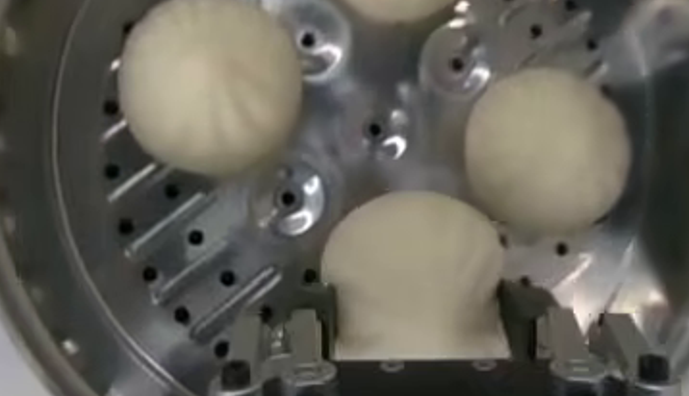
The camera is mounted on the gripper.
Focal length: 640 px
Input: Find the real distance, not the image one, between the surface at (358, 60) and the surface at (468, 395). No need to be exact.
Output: Looks like 183 mm.
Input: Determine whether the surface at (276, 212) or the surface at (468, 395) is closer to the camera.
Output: The surface at (468, 395), by the look of it.
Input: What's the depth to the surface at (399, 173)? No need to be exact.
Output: Close to 296 mm.
